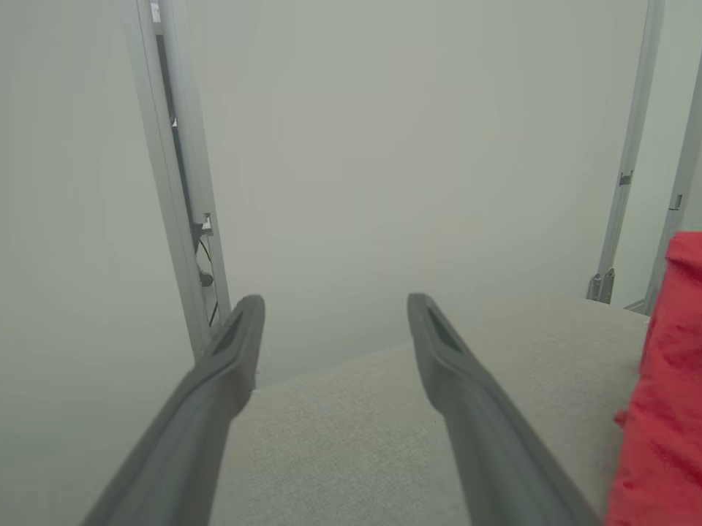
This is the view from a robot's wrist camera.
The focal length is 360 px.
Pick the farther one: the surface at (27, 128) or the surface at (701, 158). The surface at (701, 158)
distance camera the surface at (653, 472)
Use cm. ~20.1 cm
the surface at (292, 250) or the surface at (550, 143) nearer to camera The surface at (292, 250)
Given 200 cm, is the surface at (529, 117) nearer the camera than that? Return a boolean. True
